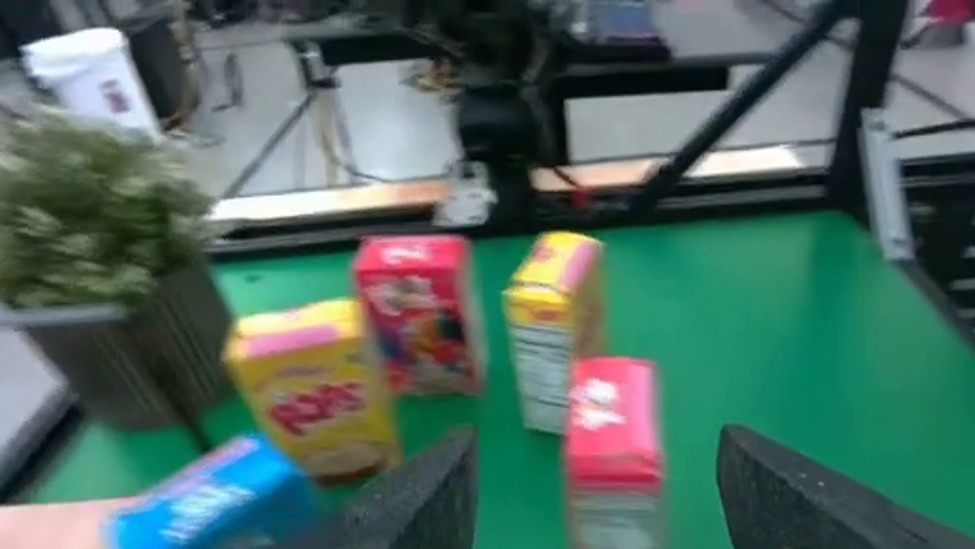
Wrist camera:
direction to move the yellow box at (299, 356) to reach the red box at (611, 435), left or right: right
Horizontal move in the image needed to bring the potted plant to the red box at (611, 435): right.
In terms of distance from the viewer, the blue cereal box at (235, 501) is, compared with the potted plant, closer.
from the camera's view, the potted plant is, relative to the blue cereal box at (235, 501), on the left.
the on-screen vertical direction for getting the potted plant to the blue cereal box at (235, 501) is down
Considering only the image's vertical axis, the way the yellow box at (299, 356) lies from the blue cereal box at (235, 501) is up.
